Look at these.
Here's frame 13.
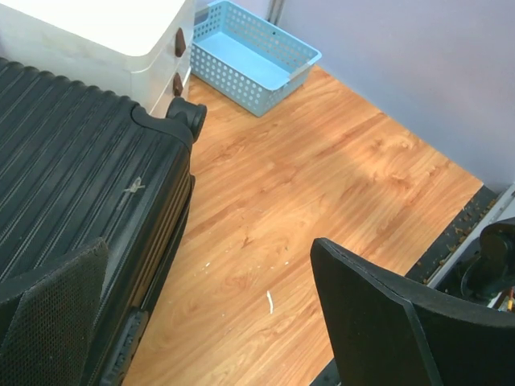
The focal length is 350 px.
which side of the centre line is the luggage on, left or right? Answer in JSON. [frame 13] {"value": "left"}
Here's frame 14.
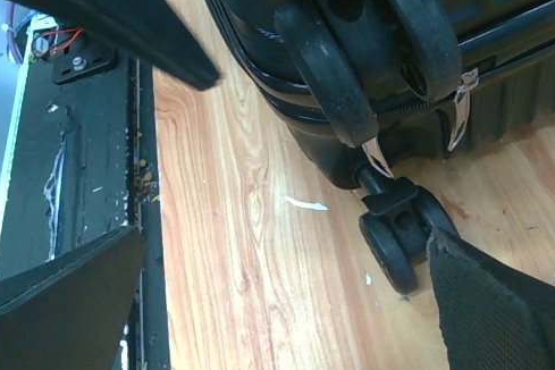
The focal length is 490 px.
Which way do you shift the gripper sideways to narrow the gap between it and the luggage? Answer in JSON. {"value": "right"}
